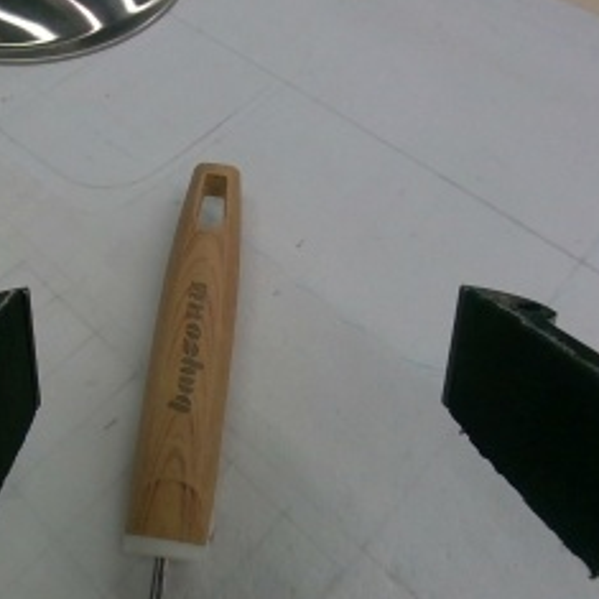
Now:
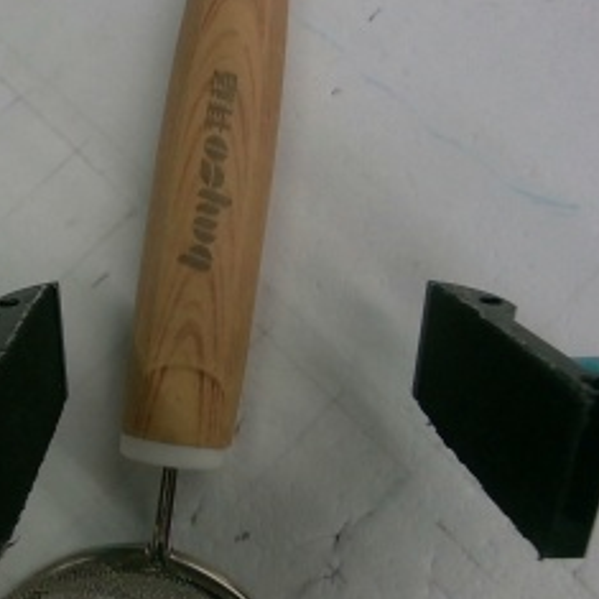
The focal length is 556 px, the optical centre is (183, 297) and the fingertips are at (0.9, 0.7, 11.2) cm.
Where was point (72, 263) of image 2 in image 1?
[90, 412]
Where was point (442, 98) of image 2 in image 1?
[348, 297]
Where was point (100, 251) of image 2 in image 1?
[111, 403]
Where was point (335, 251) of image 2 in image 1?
[279, 402]
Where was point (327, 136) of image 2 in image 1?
[271, 322]
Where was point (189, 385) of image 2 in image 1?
[175, 494]
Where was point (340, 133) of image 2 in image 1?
[280, 321]
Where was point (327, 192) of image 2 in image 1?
[273, 360]
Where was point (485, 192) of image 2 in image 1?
[382, 360]
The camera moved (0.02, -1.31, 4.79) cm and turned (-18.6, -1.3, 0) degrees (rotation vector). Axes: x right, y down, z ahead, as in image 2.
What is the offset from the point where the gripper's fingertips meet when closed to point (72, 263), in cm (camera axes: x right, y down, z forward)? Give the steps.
Same point in image 1: (90, 412)
Lens distortion: small
Corrected for the turn = (90, 412) rotated by (18.6, 1.3, 0) degrees = (104, 229)
Parallax in y = 229 − 263 = -34 px
Pixels from centre = 229 − 297 = -68 px
Depth = (focal length × move down − pixels from centre × move ahead) / parallax = (556 × (-1.31) − (-68) × 4.79) / (-34) = (-728.36 − (-325.72)) / (-34) = -402.64 / (-34) = 11.8 cm
Right of the camera = (x − centre x) × depth / focal length = (72 − 183) × 11.8 / 556 = -2.4 cm
Down from the camera = (y − centre y) × depth / focal length = (263 − 297) × 11.8 / 556 = -0.7 cm
Offset = (right, down, depth) − fingertips = (-2.4, -0.7, 11.8) − (0.9, 0.7, 11.2) = (-3.3, -1.4, 0.6) cm
Is that point where the fingertips would close? maybe
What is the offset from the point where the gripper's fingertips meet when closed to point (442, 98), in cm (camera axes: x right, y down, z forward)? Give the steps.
Same point in image 1: (348, 297)
Lens distortion: small
Corrected for the turn = (348, 297) rotated by (18.6, 1.3, 0) degrees = (371, 109)
Parallax in x = 371 − 442 = -71 px
Pixels from centre = 371 − 183 = 188 px
Depth = (focal length × move right − pixels from centre × move ahead) / parallax = (556 × 0.02 − 188 × 4.79) / (-71) = (11.12 − 900.52) / (-71) = -889.4 / (-71) = 12.5 cm
Right of the camera = (x − centre x) × depth / focal length = (442 − 183) × 12.5 / 556 = 5.8 cm
Down from the camera = (y − centre y) × depth / focal length = (98 − 297) × 12.5 / 556 = -4.5 cm
Offset = (right, down, depth) − fingertips = (5.8, -4.5, 12.5) − (0.9, 0.7, 11.2) = (4.9, -5.2, 1.3) cm
Is that point where the fingertips would close? no
